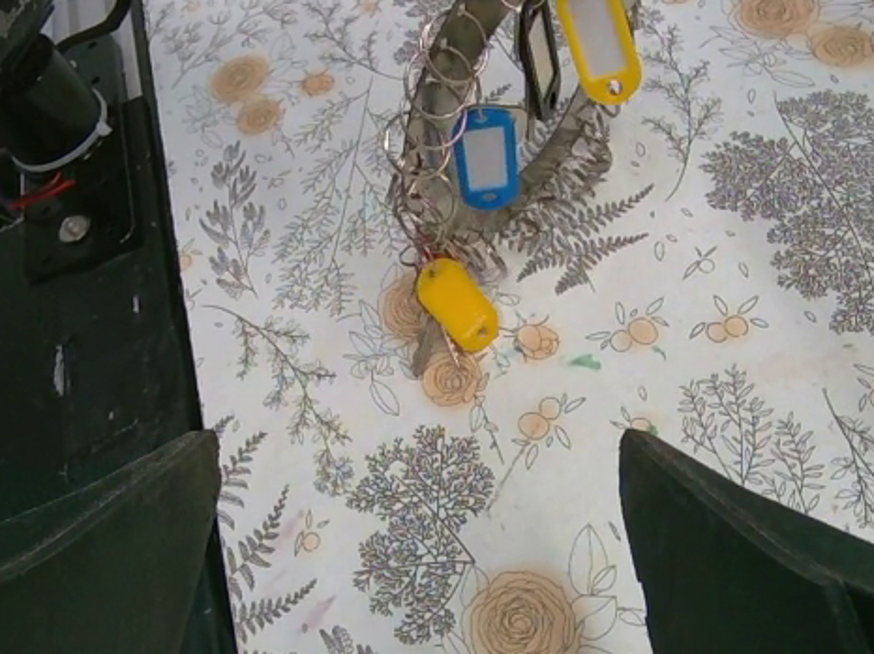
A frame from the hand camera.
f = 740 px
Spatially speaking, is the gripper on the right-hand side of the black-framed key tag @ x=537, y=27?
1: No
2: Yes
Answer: 1
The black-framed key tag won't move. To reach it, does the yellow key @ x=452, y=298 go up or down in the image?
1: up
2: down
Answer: 1
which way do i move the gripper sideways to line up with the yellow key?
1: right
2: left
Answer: 1
